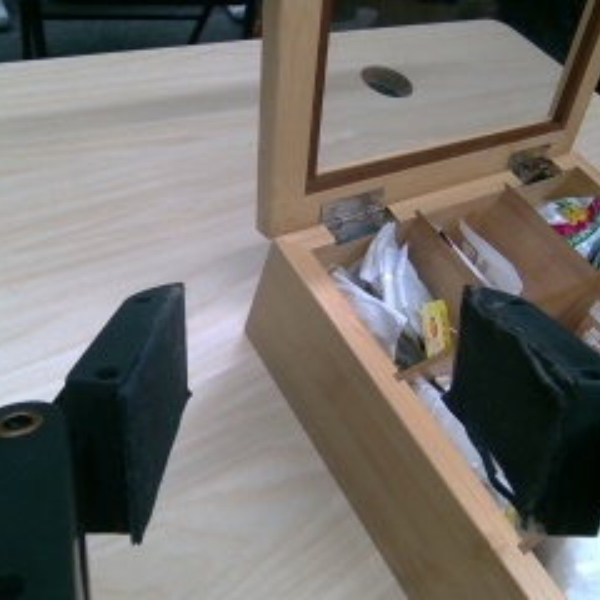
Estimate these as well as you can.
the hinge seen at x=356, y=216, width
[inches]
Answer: Approximately 0.7 inches
